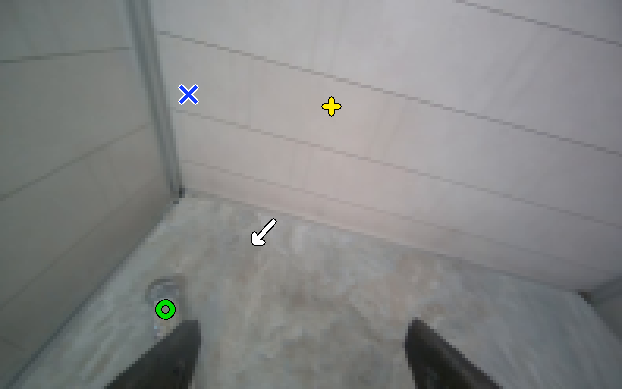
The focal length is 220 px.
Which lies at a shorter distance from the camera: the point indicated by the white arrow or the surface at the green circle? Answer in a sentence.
From the camera's viewpoint, the closer of the point indicated by the white arrow and the surface at the green circle is the surface at the green circle.
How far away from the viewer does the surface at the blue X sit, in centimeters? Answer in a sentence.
The estimated depth of the surface at the blue X from the camera is 45.1 centimetres.
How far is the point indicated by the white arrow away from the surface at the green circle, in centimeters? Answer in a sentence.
distance from the point indicated by the white arrow to the surface at the green circle is roughly 19.6 centimetres
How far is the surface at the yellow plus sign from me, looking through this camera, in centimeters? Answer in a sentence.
In camera coordinates, the surface at the yellow plus sign has a depth of 43.1 centimetres.
